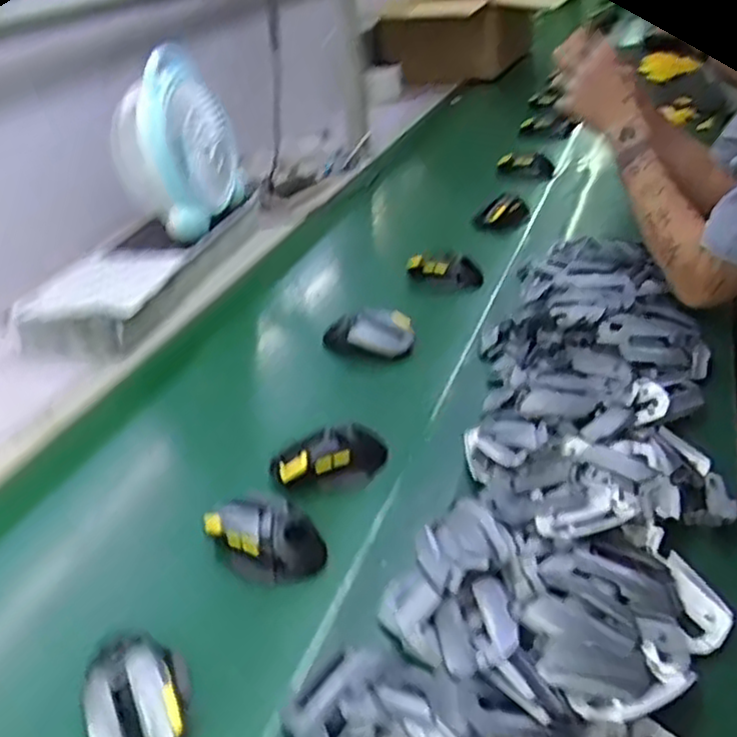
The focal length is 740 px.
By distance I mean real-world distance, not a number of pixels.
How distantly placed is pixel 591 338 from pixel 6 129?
84.9 centimetres

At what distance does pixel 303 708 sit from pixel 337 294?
1330 millimetres

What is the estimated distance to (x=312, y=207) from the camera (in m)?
1.435

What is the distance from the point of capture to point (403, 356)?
3.008 feet

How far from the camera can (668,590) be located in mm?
560

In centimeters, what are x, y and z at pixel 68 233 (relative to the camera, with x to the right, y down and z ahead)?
(-44.3, -19.9, 109.7)

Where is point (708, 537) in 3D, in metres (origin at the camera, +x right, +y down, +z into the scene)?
(0.292, 0.145, 0.638)

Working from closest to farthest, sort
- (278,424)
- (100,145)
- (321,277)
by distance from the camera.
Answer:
(100,145), (278,424), (321,277)

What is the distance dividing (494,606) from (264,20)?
1017mm

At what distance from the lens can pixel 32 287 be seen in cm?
110.0

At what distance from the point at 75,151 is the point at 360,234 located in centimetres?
68.2

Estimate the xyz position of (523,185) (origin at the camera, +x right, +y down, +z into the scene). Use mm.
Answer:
(284, -336, 1365)

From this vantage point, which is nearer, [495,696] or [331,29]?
[495,696]

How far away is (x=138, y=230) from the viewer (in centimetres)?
110.3

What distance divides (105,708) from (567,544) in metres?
0.350

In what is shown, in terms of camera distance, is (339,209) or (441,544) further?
(339,209)

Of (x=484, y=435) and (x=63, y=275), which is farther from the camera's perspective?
(x=63, y=275)

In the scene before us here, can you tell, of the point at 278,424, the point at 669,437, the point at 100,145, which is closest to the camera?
the point at 669,437

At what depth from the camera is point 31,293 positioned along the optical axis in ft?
3.588

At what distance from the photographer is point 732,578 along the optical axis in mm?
636

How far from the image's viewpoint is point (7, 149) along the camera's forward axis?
41.65 inches

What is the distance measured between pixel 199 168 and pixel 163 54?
159 mm

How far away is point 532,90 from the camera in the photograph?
5.753 ft
